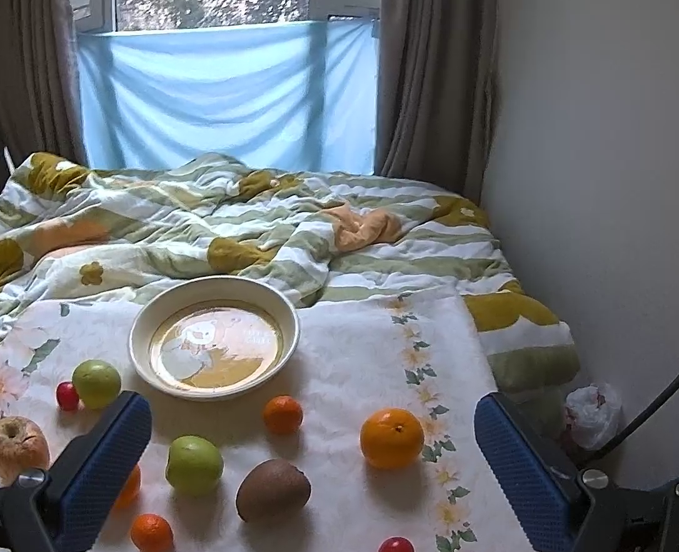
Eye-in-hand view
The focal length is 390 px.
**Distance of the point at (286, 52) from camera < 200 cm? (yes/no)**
yes

